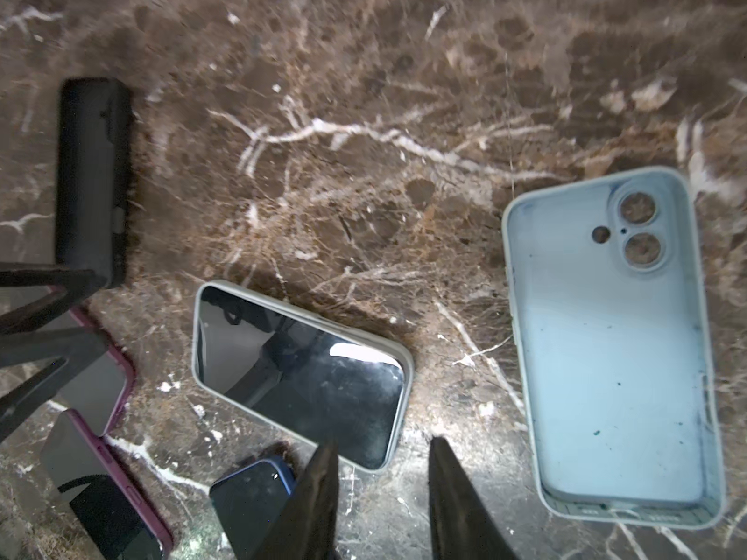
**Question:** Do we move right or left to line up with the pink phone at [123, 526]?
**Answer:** left

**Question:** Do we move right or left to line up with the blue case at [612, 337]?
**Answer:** right

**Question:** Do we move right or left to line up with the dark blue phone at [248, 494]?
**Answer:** left

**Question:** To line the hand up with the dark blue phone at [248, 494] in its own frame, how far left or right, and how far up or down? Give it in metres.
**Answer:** left by 0.090 and down by 0.131

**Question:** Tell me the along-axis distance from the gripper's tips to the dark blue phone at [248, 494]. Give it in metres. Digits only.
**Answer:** 0.067

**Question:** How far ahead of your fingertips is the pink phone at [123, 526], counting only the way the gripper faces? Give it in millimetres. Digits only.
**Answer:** 83

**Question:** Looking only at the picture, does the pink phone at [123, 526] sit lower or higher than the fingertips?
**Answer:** lower

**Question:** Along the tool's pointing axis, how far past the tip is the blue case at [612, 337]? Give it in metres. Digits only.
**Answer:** 0.057

